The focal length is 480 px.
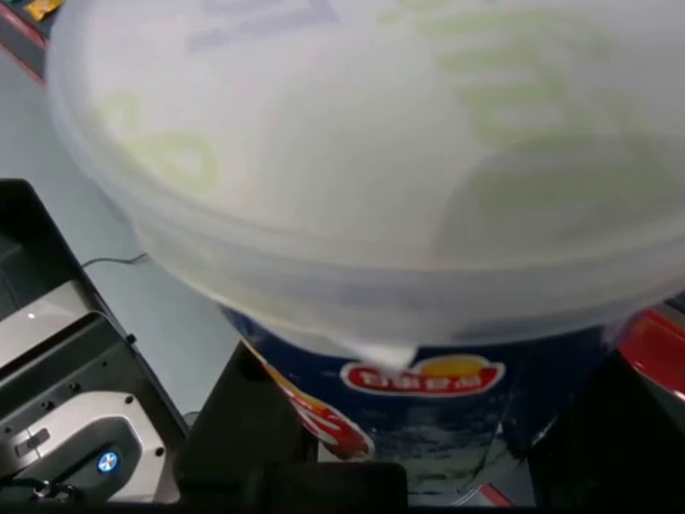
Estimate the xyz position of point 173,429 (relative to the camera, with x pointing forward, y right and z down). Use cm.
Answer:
(44.0, -15.0, 15.3)

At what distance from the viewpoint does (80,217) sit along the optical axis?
5.550 feet

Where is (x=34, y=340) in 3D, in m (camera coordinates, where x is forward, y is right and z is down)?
(0.489, -0.298, 0.081)

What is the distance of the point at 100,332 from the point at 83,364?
34mm

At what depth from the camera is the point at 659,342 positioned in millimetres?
251

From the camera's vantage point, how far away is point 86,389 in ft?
1.558

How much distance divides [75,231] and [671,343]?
1766 millimetres

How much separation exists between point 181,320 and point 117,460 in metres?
0.994

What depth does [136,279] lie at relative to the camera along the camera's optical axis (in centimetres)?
151.3

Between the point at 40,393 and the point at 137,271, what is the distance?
110.6 cm

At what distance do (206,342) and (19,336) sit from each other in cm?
86.3

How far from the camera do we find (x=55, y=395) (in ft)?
1.556

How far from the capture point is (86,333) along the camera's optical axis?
0.496 meters

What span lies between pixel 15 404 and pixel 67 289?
115 mm

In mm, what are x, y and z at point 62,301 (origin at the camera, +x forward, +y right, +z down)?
(509, -283, 45)

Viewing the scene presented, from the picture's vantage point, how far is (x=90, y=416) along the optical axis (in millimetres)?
454

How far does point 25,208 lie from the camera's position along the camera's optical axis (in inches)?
22.93

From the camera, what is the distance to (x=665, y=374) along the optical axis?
0.255 m
